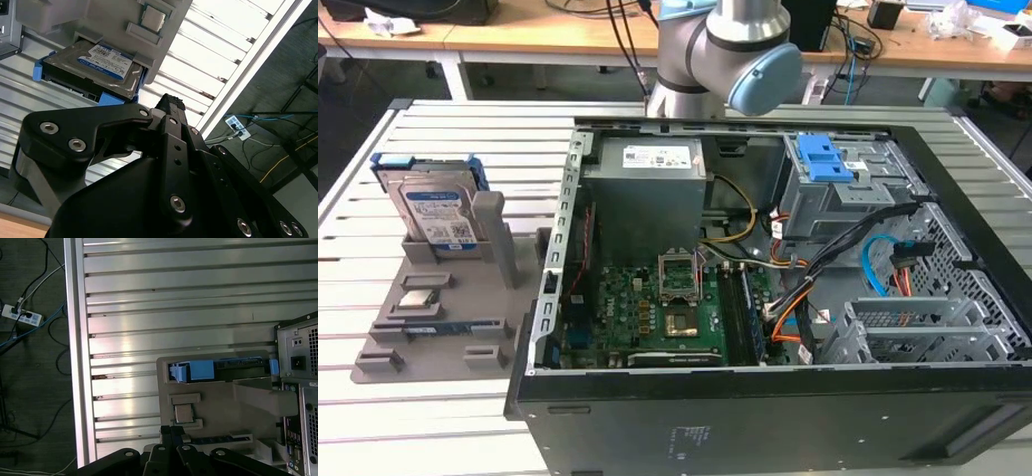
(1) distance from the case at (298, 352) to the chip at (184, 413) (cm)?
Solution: 22.8 centimeters.
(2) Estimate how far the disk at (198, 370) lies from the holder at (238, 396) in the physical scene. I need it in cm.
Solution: 18.2 centimeters.
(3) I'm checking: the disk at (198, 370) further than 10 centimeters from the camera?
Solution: Yes.
